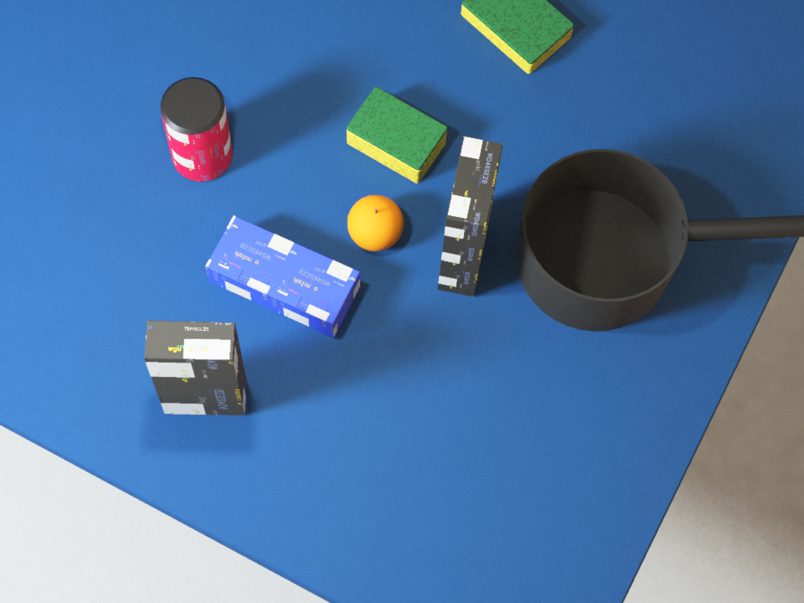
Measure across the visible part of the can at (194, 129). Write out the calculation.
Real size ≈ 6.4 cm
Endpoints: (167, 136), (227, 122)
Size in pixels = √((227 - 167)² + (136 - 122)²) = 62 px
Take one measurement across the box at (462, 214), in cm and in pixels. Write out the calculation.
Real size ≈ 3.9 cm
Endpoints: (448, 212), (488, 220)
Size in pixels = √((488 - 448)² + (220 - 212)²) = 41 px
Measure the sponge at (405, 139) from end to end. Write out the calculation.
Real size ≈ 9.9 cm
Endpoints: (357, 112), (436, 157)
Size in pixels = √((436 - 357)² + (157 - 112)²) = 91 px
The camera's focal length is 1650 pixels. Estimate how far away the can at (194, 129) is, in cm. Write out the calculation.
Distance from the camera = focal length · real size / size in pixels = 1650 · 6.4 / 62 = 170.3 cm
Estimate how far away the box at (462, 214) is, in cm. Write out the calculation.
Distance from the camera = focal length · real size / size in pixels = 1650 · 3.9 / 41 = 157.0 cm
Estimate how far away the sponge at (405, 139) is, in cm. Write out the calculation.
Distance from the camera = focal length · real size / size in pixels = 1650 · 9.9 / 91 = 179.5 cm
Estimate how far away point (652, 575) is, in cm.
231.6
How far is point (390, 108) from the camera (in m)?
1.790
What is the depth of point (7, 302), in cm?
174.1
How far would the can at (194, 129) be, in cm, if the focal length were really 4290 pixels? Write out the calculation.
Distance from the camera = focal length · real size / size in pixels = 4290 · 6.4 / 62 = 442.8 cm
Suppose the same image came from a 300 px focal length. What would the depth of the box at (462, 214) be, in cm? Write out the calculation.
Distance from the camera = focal length · real size / size in pixels = 300 · 3.9 / 41 = 28.5 cm
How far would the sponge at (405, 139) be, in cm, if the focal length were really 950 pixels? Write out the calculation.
Distance from the camera = focal length · real size / size in pixels = 950 · 9.9 / 91 = 103.4 cm
